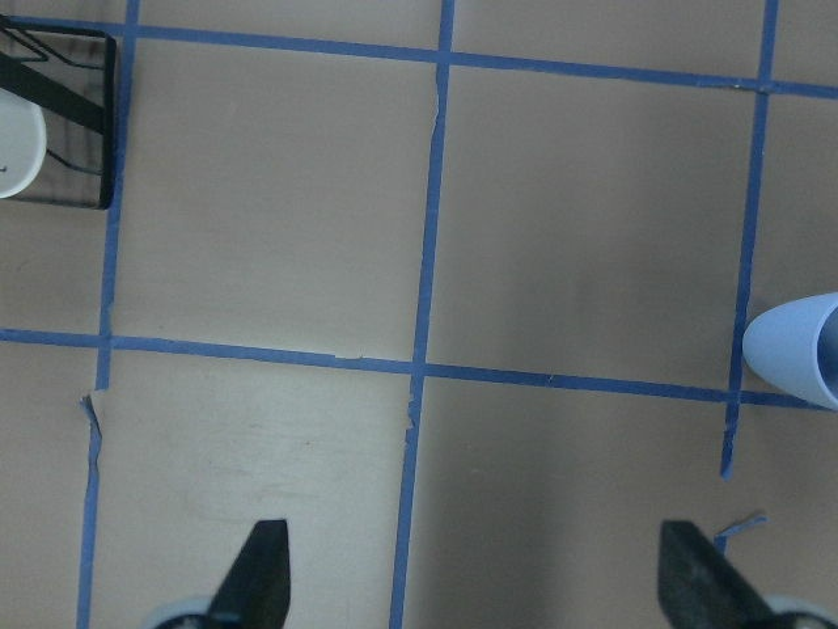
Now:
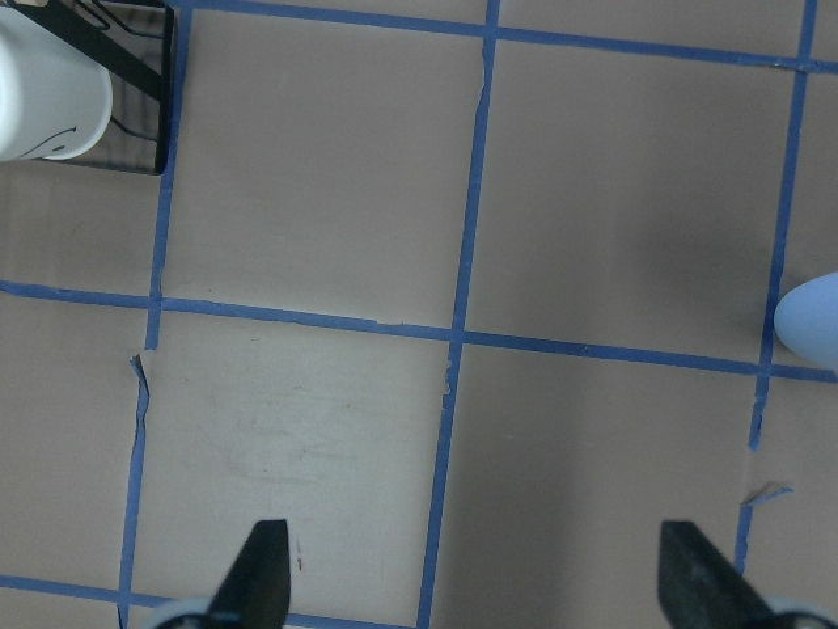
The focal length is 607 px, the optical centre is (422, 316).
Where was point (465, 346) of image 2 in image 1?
[427, 379]
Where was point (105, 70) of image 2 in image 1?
[37, 107]
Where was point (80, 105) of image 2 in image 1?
[10, 146]
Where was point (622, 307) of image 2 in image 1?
[587, 335]
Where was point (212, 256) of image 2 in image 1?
[163, 292]
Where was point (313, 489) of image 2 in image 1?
hidden
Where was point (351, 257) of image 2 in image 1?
[307, 290]
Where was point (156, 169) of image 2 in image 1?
[102, 204]
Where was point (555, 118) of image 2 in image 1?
[514, 143]
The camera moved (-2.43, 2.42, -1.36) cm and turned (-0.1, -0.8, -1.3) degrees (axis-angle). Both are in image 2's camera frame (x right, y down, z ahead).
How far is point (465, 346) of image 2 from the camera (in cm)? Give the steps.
In image 1: (427, 379)
Lens distortion: small
Without the rotation = (427, 379) rotated by (0.1, 0.8, 1.3) degrees = (434, 378)
Shift in y = 378 - 346 = 32 px
Pixels from centre = 378 - 316 = 62 px
Depth = (focal length * move down - pixels from centre * move ahead) / shift = (607 * 2.42 - 62 * (-1.36)) / 32 = (1468.94 - (-84.32)) / 32 = 1553.26 / 32 = 48.5 cm
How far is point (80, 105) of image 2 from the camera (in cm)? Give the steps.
In image 1: (10, 146)
Lens distortion: small
Without the rotation = (10, 146) rotated by (0.1, 0.8, 1.3) degrees = (26, 137)
Shift in x = 26 - 80 = -54 px
Pixels from centre = 26 - 422 = -396 px
Depth = (focal length * move right - pixels from centre * move ahead) / shift = (607 * (-2.43) - (-396) * (-1.36)) / (-54) = (-1475.01 - 538.56) / (-54) = -2013.57 / (-54) = 37.3 cm
